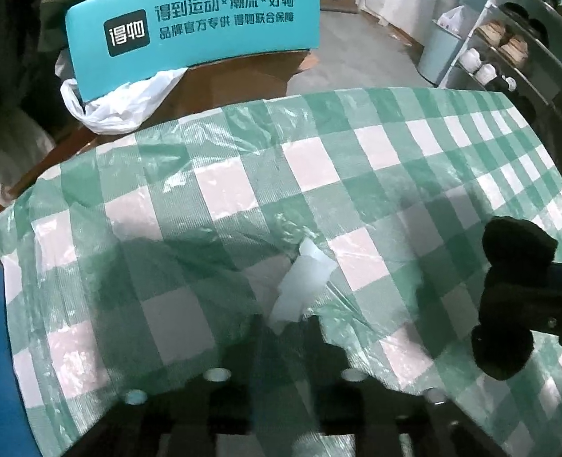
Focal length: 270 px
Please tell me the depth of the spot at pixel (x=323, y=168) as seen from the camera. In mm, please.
Roughly 175 mm.
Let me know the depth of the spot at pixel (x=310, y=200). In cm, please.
I'd say 16.6 cm.
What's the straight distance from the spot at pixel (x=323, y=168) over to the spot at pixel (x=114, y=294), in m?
Somewhere around 0.146 m.
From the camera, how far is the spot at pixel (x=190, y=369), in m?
Looks like 0.113 m.
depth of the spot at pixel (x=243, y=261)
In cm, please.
Around 14.4 cm.
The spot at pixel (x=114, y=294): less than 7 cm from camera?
no
